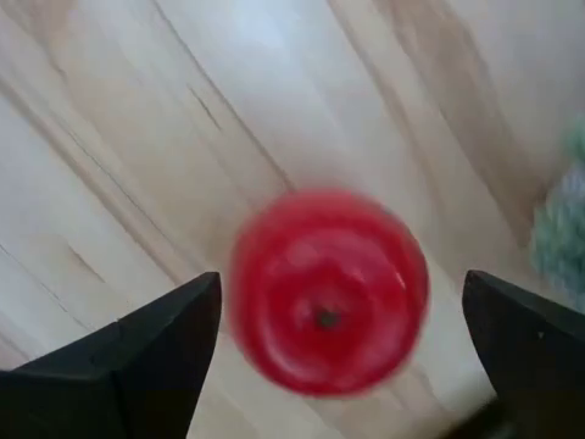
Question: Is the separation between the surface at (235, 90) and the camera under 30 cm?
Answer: yes

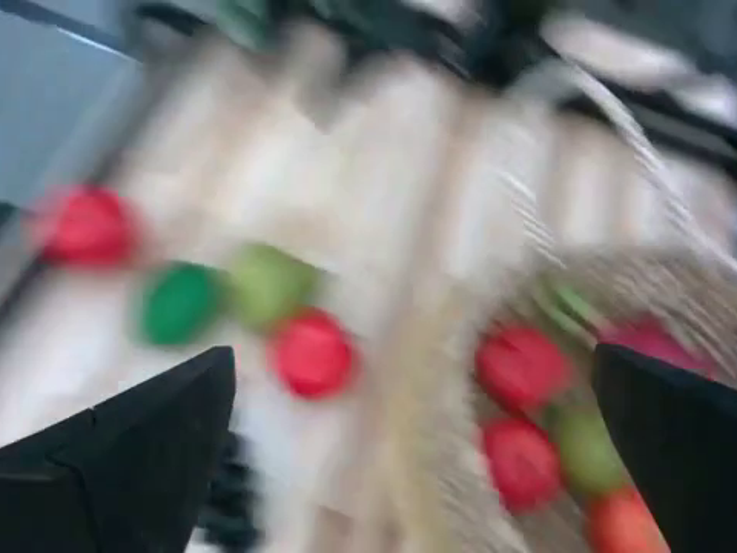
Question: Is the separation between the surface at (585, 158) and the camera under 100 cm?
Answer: yes

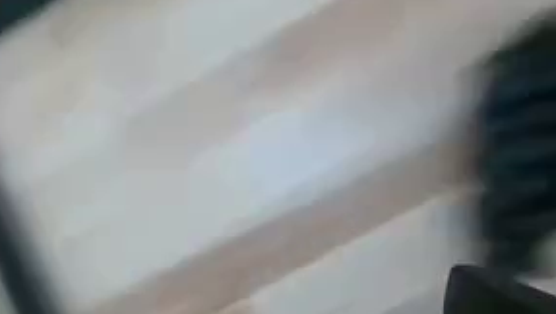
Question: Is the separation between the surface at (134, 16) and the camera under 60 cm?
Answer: yes

